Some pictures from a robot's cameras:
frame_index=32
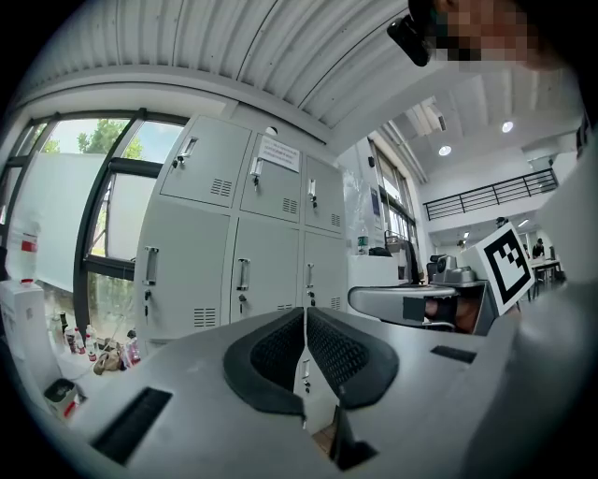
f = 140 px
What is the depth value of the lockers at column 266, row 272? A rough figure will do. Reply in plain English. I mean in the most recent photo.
Depth: 20 in.
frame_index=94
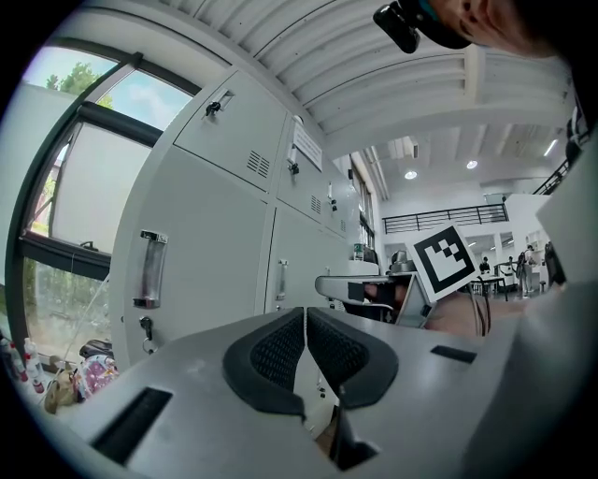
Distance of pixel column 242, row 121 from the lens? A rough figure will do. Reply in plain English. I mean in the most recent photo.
Close to 12 in.
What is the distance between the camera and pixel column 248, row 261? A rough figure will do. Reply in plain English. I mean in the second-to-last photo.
19 in or so.
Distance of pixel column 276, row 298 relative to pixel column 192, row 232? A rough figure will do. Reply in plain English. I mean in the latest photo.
It's about 10 in.
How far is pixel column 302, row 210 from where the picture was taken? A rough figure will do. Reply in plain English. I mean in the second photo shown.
Pixel column 302, row 210 sits about 20 in away.
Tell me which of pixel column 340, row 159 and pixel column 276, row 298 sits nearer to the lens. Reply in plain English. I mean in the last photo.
Pixel column 276, row 298 is closer to the camera.
